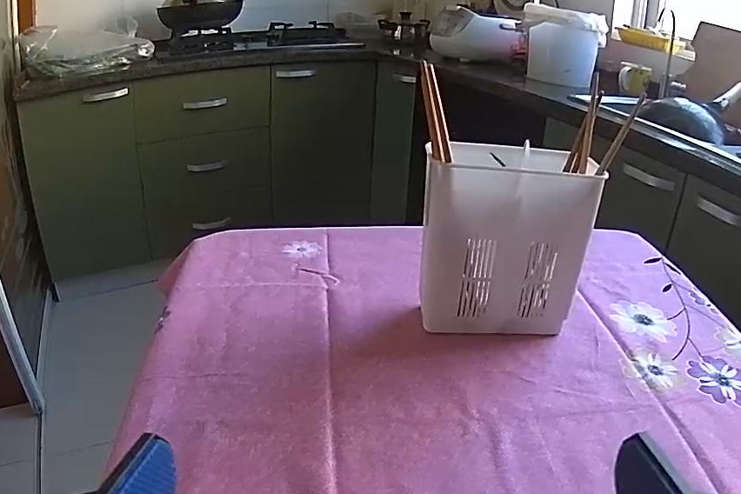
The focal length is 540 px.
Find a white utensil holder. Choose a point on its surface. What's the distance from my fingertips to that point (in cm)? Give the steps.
Where the fingertips would meet: at (393, 432), depth ≈ 13.1 cm
White utensil holder: at (509, 233), depth ≈ 42.2 cm
Ahead = object depth - fingertip depth = 42.2 - 13.1 = 29.1 cm
Right of the fingertips ≈ 9.3 cm
Down from the fingertips ≈ -8.2 cm
Total distance = √(ahead² + right² + down²) = √(29.1² + 9.3² + (-8.2)²) = 31.6 cm
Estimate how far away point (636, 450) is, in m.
0.098
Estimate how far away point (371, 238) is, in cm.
63.3
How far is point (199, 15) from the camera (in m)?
1.598
